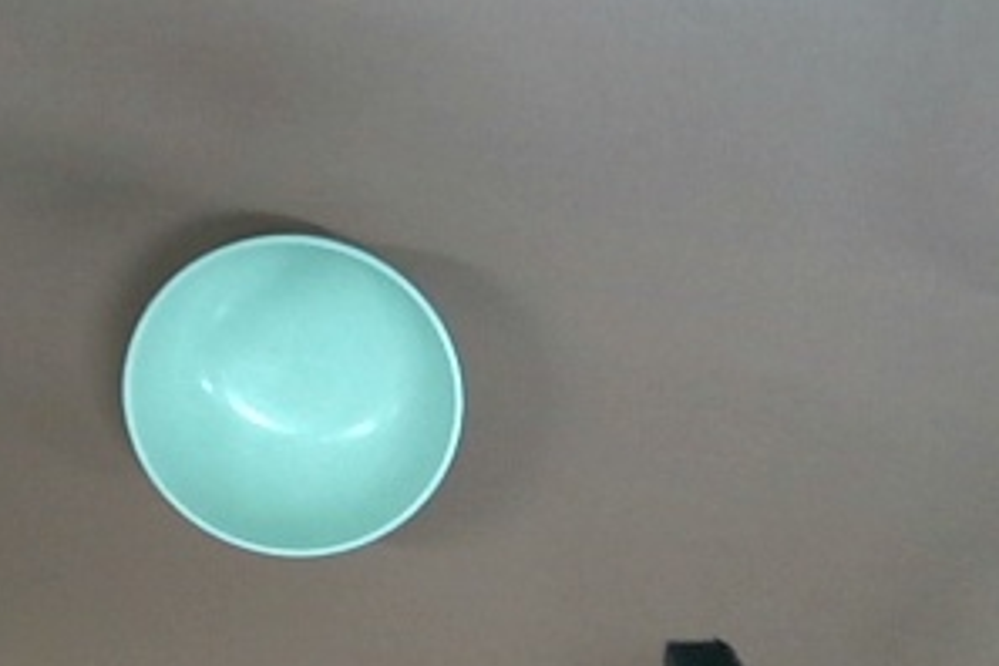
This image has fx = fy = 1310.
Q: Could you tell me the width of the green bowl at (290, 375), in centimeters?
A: I'd say 13.9 cm.
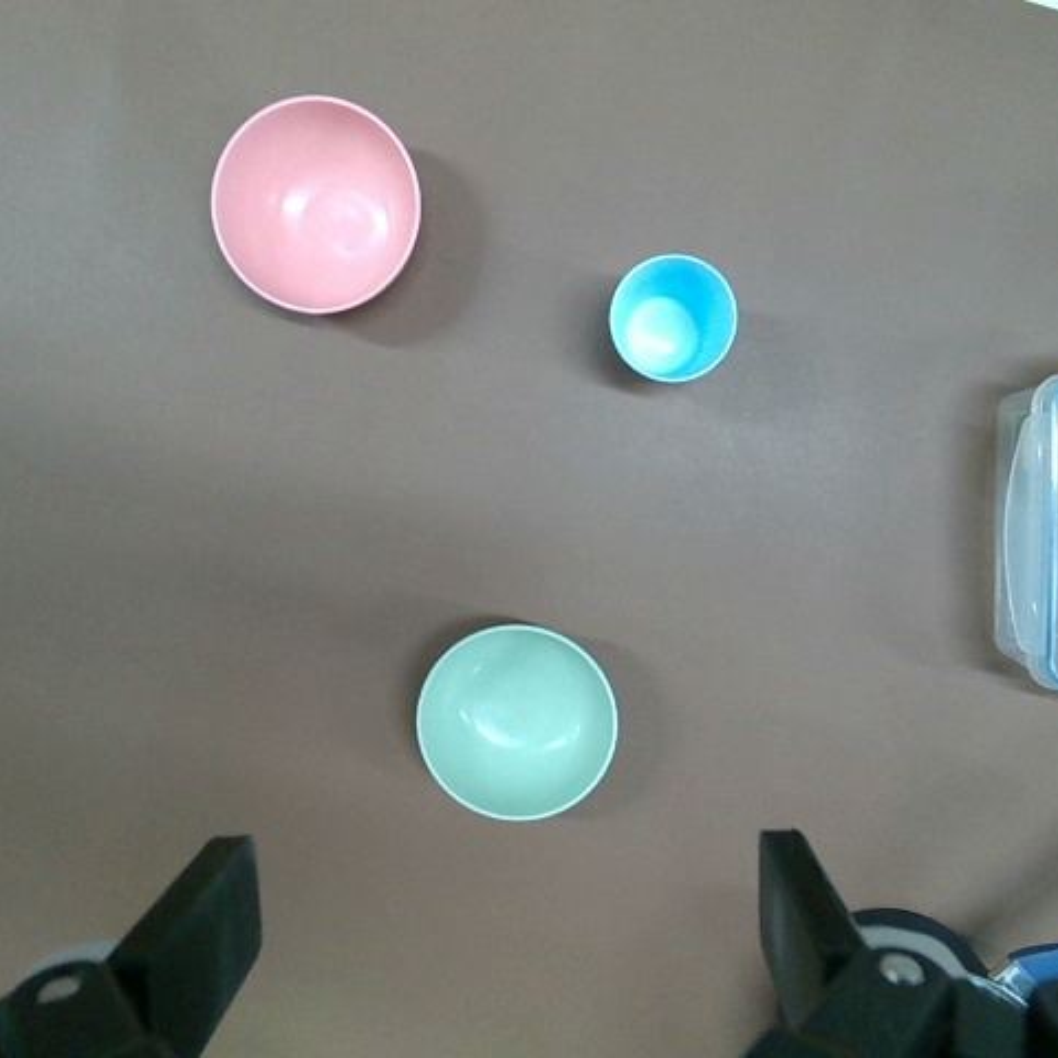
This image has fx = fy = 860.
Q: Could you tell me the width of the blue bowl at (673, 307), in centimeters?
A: I'd say 8.1 cm.
